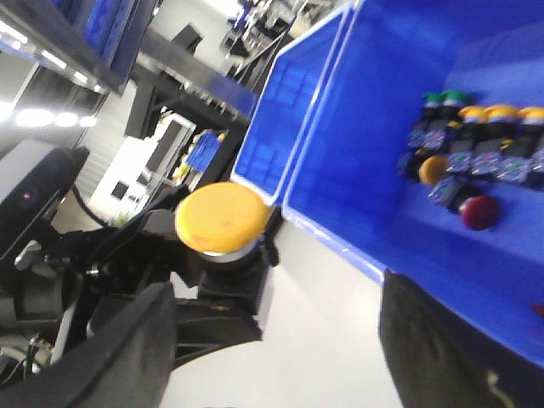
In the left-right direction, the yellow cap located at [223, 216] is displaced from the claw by 0.022 m left.
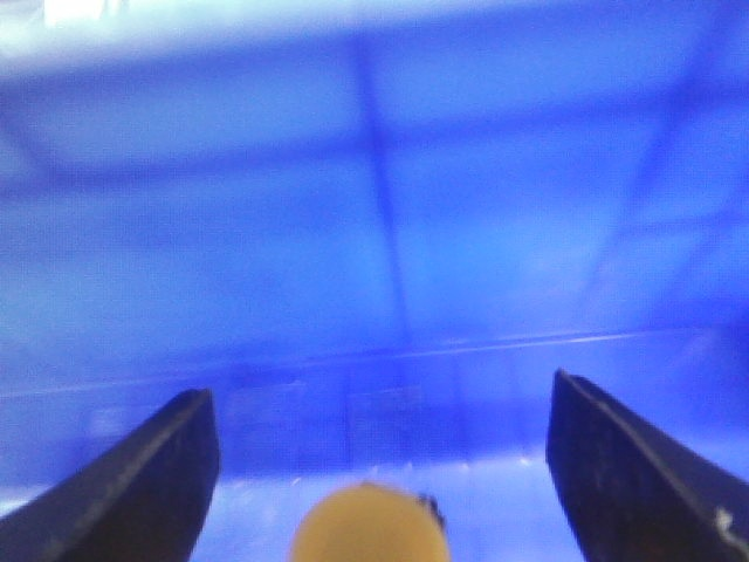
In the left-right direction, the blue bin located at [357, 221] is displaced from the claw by 0.007 m left.
